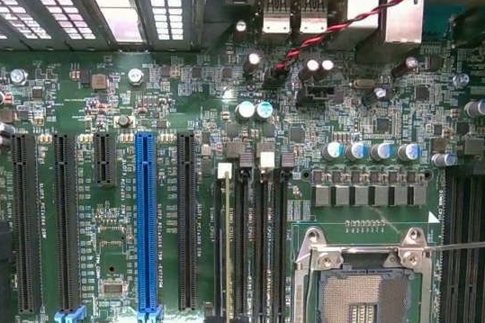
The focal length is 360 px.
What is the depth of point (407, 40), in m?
0.15
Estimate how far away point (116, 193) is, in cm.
18.3
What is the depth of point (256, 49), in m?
0.18
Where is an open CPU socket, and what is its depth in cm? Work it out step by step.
Location: (363, 318)
Edge pixels: (294, 305), (429, 307)
Apparent span = sqrt((429 - 294)^2 + (307 - 305)^2) = 135 px
True span: about 7.6 cm
Depth = focal length * true span / apparent span = 360 * 7.6 / 135 = 20.3 cm
